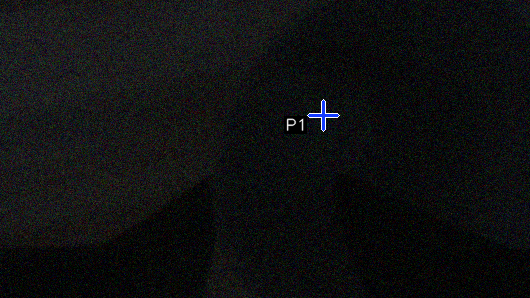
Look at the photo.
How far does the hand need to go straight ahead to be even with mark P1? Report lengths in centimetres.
3.4 cm

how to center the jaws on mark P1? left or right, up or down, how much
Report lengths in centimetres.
Right: 2.2 cm, up: 1.8 cm

